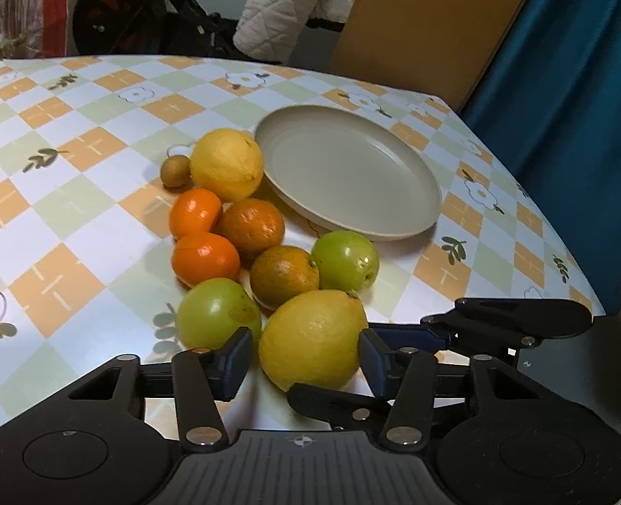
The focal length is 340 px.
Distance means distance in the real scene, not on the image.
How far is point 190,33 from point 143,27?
19.9 cm

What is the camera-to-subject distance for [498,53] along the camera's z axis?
559 millimetres

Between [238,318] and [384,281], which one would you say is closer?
[238,318]

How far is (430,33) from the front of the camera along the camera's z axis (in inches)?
22.54

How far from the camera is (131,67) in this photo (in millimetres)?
375

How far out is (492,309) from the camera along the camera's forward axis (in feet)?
0.557

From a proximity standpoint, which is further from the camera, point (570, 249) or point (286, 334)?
point (570, 249)

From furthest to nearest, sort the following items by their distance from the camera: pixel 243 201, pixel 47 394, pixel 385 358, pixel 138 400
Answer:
pixel 243 201 → pixel 47 394 → pixel 385 358 → pixel 138 400

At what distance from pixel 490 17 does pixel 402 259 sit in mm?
609

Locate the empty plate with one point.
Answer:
(403,225)

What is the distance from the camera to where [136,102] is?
324 mm

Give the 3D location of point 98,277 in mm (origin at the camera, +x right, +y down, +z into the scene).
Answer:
(-142, 16, 196)

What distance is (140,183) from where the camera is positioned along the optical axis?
0.837 feet

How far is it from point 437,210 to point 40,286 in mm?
338

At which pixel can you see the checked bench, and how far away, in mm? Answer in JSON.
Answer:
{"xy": [62, 230], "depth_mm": 204}

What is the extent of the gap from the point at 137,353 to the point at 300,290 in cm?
10.6

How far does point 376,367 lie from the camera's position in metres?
0.118

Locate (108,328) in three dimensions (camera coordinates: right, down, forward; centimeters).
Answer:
(-12.4, 4.6, 17.9)

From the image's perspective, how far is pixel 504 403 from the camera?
65 millimetres
